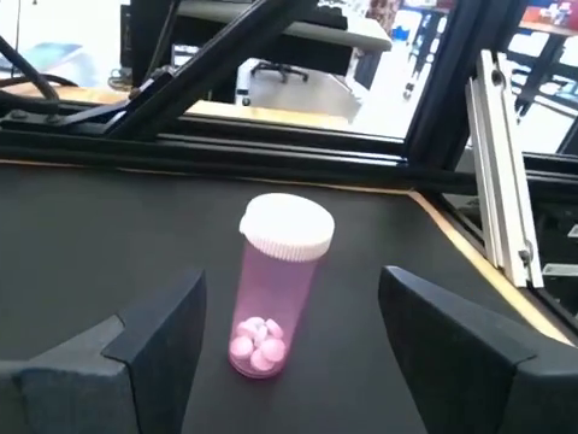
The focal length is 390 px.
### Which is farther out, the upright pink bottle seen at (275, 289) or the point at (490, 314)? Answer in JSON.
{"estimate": "upright pink bottle seen at (275, 289)"}

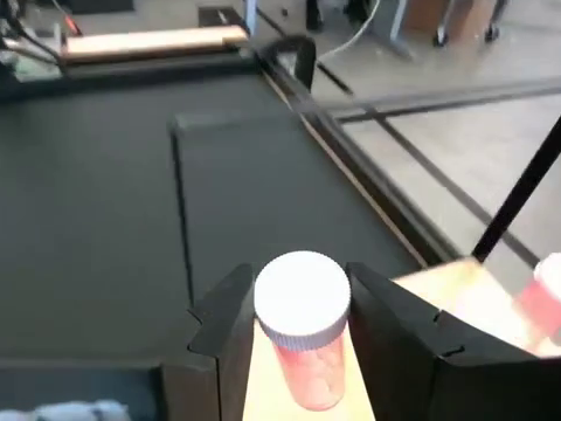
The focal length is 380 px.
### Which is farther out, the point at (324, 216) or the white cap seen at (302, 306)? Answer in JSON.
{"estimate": "point at (324, 216)"}

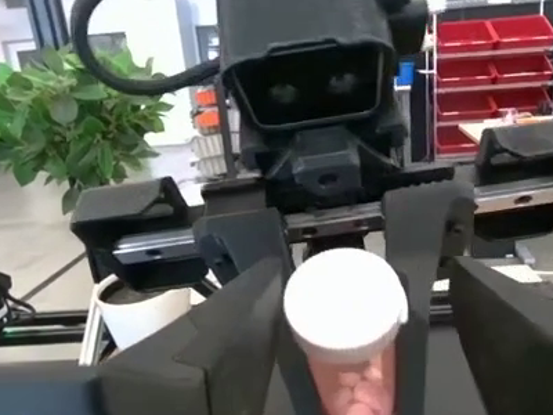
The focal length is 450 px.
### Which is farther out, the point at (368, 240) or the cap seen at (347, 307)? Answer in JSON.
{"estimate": "point at (368, 240)"}

